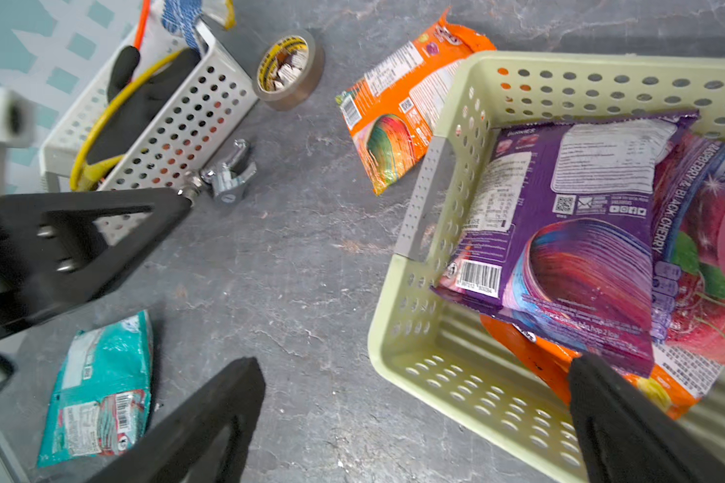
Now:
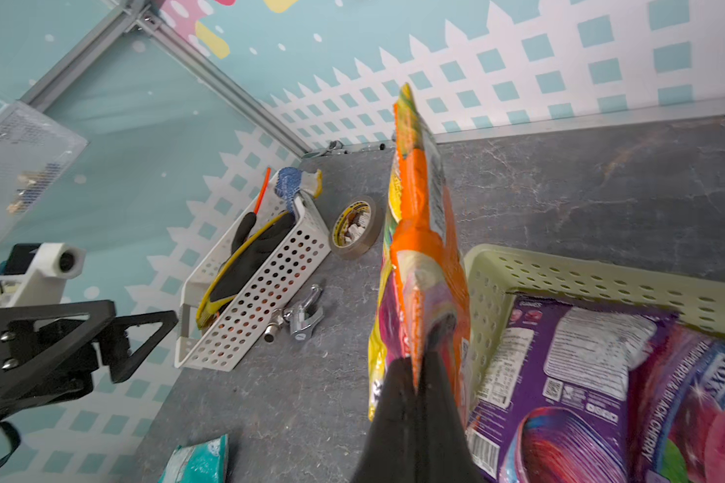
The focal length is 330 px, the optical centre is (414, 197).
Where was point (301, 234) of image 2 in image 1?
[213, 72]
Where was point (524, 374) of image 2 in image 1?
[526, 195]
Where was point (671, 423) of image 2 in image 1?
[682, 217]
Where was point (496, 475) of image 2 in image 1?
[498, 294]
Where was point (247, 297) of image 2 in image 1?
[144, 155]
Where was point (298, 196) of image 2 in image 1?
[202, 22]
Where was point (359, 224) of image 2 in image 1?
[293, 64]
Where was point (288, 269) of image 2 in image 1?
[200, 121]
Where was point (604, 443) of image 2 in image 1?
[632, 238]
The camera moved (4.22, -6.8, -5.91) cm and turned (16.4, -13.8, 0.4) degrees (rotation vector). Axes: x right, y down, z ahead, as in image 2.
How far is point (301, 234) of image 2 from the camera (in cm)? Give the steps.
In image 1: (213, 72)
Lens distortion: small, but non-square pixels can throw off triangulation
Depth: about 51.6 cm
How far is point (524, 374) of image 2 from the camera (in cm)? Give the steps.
In image 1: (526, 195)
Lens distortion: small, but non-square pixels can throw off triangulation
Depth: about 24.7 cm
